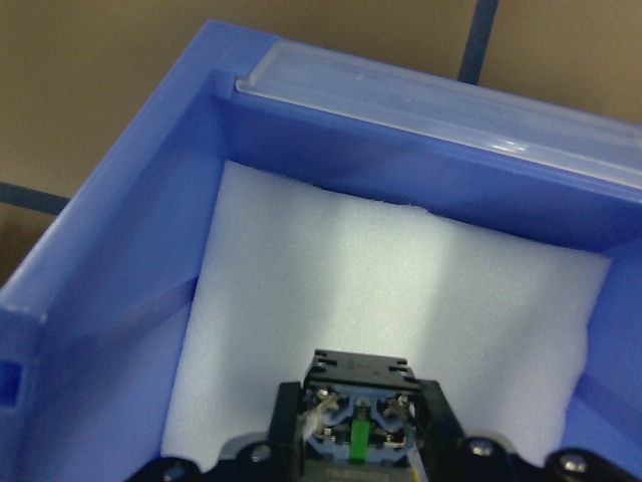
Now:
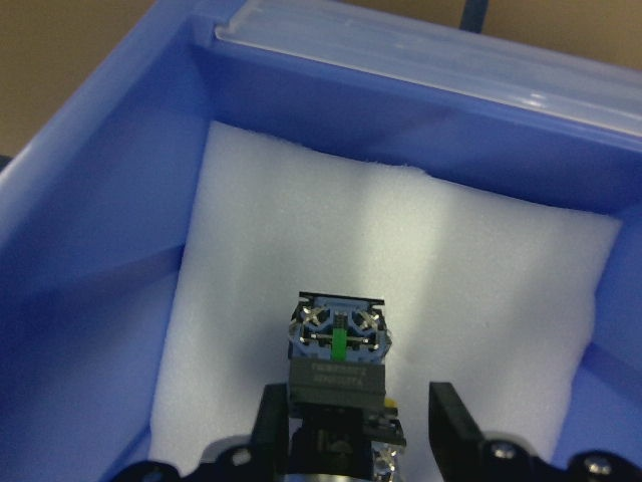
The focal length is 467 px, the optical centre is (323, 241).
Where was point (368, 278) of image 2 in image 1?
[374, 311]
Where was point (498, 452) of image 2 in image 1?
on the gripper
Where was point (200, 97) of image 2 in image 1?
[218, 142]
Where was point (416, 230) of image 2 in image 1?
[419, 265]
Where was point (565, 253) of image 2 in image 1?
[559, 288]
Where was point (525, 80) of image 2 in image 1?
[522, 133]
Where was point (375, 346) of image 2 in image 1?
moved
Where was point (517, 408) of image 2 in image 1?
[514, 435]
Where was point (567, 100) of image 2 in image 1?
[560, 152]
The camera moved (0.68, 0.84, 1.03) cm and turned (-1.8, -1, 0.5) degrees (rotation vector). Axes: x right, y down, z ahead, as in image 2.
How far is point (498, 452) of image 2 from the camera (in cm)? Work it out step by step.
Same point in image 1: it moves with the camera, so can't triangulate
Depth ≈ 10.9 cm
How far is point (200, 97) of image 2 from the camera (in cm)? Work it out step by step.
Same point in image 1: (218, 142)
Lens distortion: small
Corrected for the turn = (218, 142) rotated by (1.8, 1, -0.5) degrees = (225, 128)
Shift in y = 128 - 97 = 31 px
Pixels from centre = 128 - 241 = -113 px
Depth = (focal length * move down - pixels from centre * move ahead) / shift = (467 * 0.84 - (-113) * 1.03) / 31 = (392.28 - (-116.39)) / 31 = 508.67 / 31 = 16.4 cm
